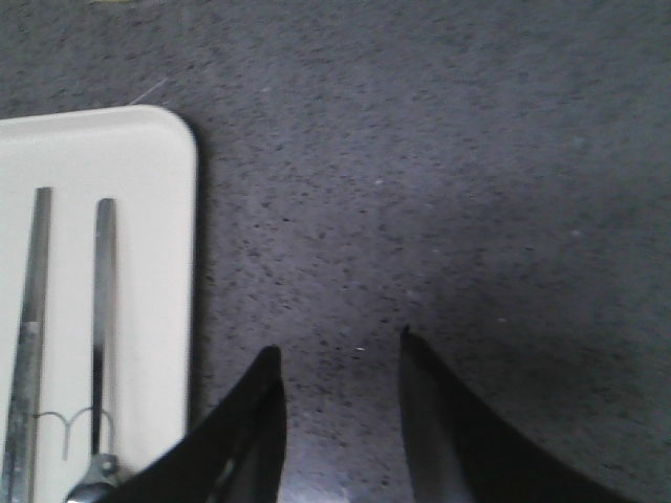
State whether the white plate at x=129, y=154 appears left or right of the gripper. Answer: Left.
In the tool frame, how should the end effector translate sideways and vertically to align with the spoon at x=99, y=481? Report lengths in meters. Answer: Left 0.113 meters, down 0.122 meters.
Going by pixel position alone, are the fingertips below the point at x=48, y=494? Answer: No.
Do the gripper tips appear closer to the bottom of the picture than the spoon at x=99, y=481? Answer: No.
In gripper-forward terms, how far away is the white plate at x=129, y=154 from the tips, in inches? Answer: 7.5 inches.
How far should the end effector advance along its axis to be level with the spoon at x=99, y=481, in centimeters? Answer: 9.1 centimeters.
